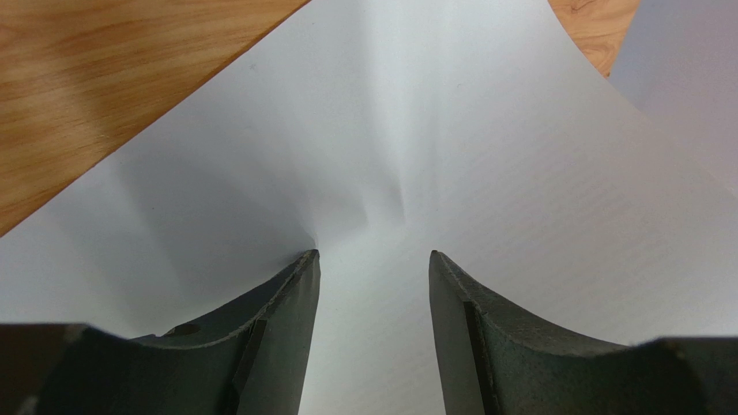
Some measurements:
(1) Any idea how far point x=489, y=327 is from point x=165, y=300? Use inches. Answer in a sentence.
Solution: Taking depth into account, point x=489, y=327 and point x=165, y=300 are 3.8 in apart.
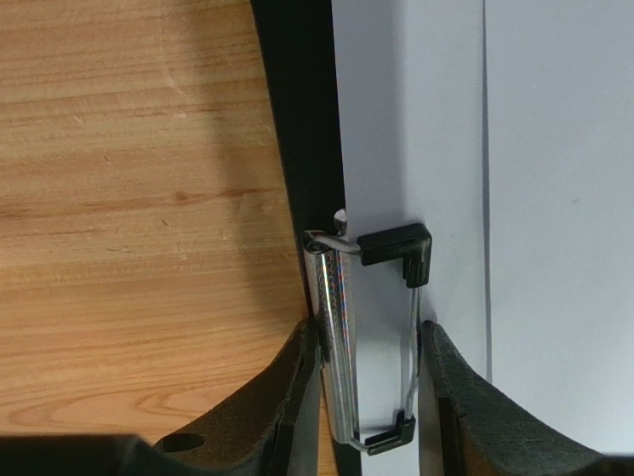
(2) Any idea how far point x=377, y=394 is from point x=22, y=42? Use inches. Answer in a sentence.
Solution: Taking depth into account, point x=377, y=394 and point x=22, y=42 are 4.8 in apart.
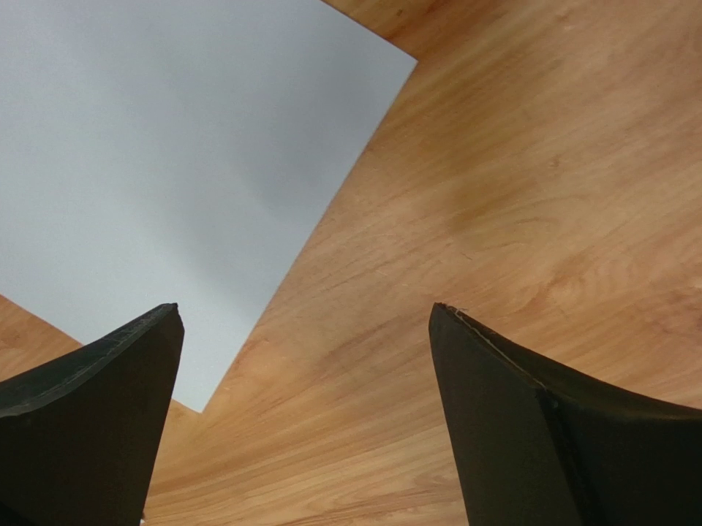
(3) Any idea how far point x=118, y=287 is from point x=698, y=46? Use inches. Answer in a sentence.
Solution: Taking depth into account, point x=118, y=287 and point x=698, y=46 are 9.1 in apart.
